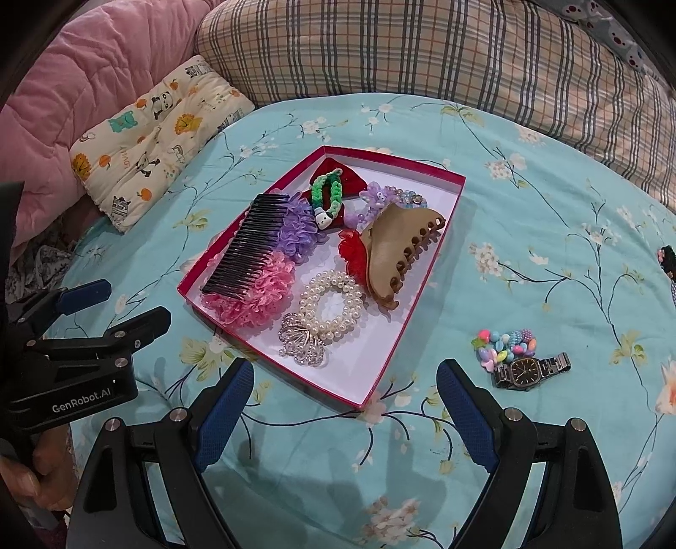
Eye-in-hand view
Who's farther from the camera here, the cartoon-print cushion seen at (156,135) or the metal watch seen at (528,372)?
Answer: The cartoon-print cushion.
What distance is the dark comb seen at (249,249) from the camera at?
Answer: Roughly 230mm.
Estimate how far from the lens the silver brooch seen at (302,342) is.
Answer: Roughly 206mm.
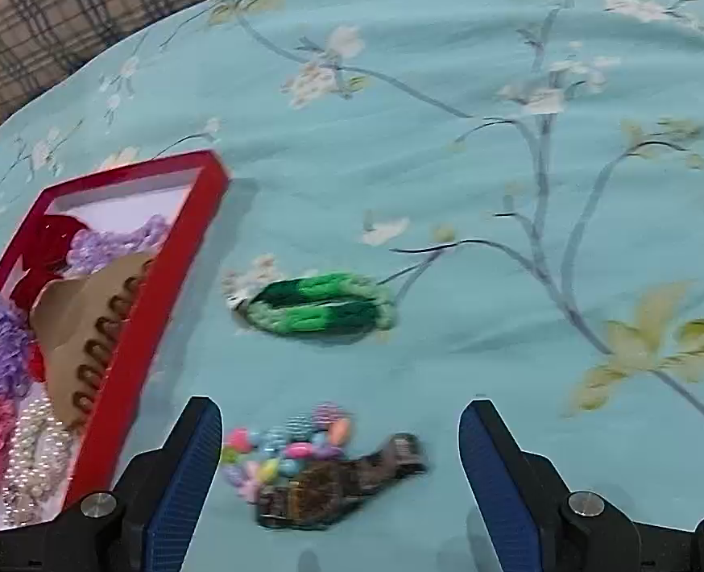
Who's farther from the camera here, the point at (608,376) or the wristwatch seen at (333,484)?
Answer: The wristwatch seen at (333,484).
What distance is the red-rimmed box seen at (164,283) from the camera at?
Answer: Roughly 280mm.
Estimate how far from the lens the point at (683,82) is.
Answer: Roughly 222mm.
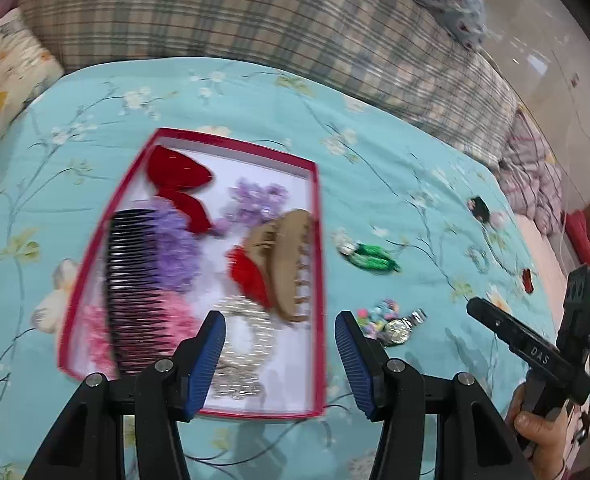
Who's farther from the camera here, the point at (165,245) or the wristwatch seen at (404,327)?
Answer: The wristwatch seen at (404,327).
What distance is the point at (156,365) from the camera at?
Answer: Roughly 69mm.
Estimate how far from the lens the red-rimmed box seen at (314,209) is.
Answer: Roughly 284mm.
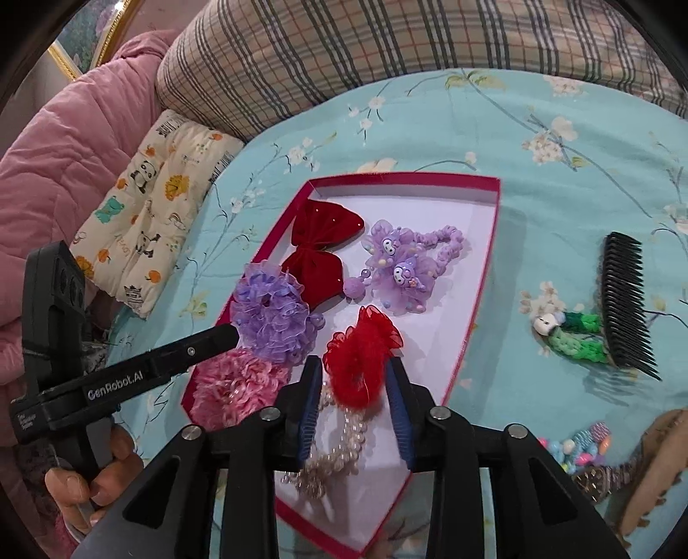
Who's farther from the camera here, the point at (541,419) or the white floor seen at (453,295)?
Answer: The white floor seen at (453,295).
What distance is the dark red velvet bow seen at (323,241) from the camera at?
Answer: Roughly 245mm.
Estimate how far from the lens the green braided hair clip seen at (576,336) is.
Answer: Roughly 128mm.
